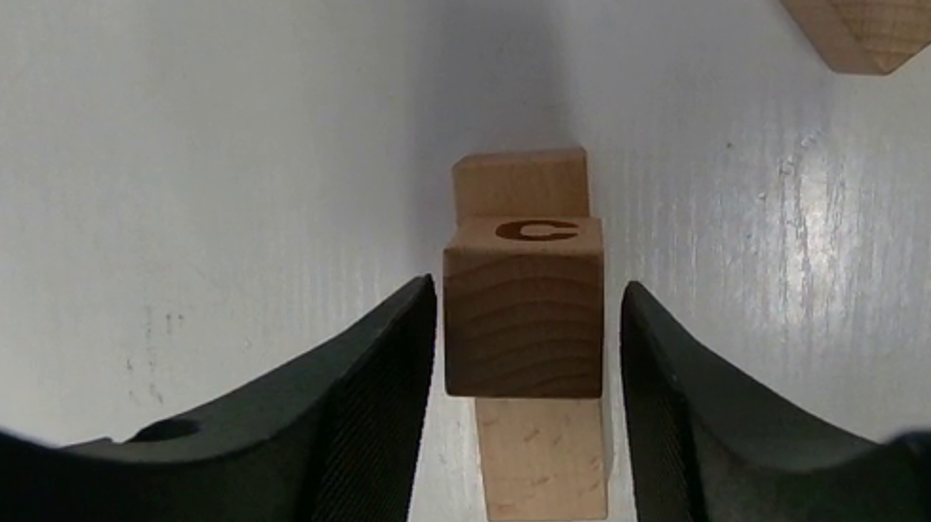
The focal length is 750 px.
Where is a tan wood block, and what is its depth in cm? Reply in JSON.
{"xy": [542, 447], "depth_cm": 17.6}
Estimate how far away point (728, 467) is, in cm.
6.2
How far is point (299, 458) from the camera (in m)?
0.074
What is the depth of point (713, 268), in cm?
18.0
